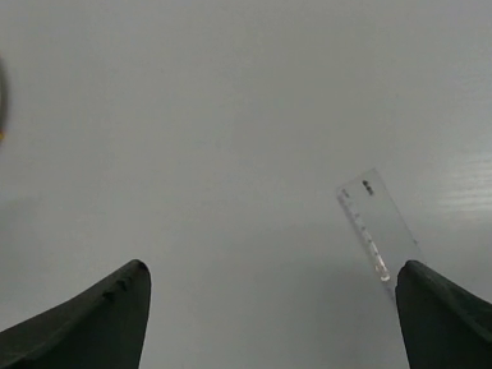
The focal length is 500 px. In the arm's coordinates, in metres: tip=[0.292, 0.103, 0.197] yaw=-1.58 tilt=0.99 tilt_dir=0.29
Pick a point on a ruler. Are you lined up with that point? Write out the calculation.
Ruler: at (380, 227)
Where the gripper would land, going straight down: (403, 250)
Gap right in the picture ≈ -0.015 m
Gap up in the picture ≈ 0.016 m
Picture right, in the arm's axes = (cos(yaw), sin(yaw)) = (cos(-1.58), sin(-1.58)) = (-0.009, -1.000)
Picture up, in the arm's axes = (-sin(yaw), cos(yaw)) = (1.000, -0.009)
Move = gap right × picture right + gap up × picture up = -0.015 × (-0.009, -1.000) + 0.016 × (1.000, -0.009) = (0.016, 0.015) m
Goal = tip + move = (0.292, 0.103) + (0.016, 0.015) = (0.308, 0.118) m
Length of the move = √(0.016² + 0.015²) = 0.022 m
Lined up (within 0.02 m)? 0.022 ≥ 0.02, so no
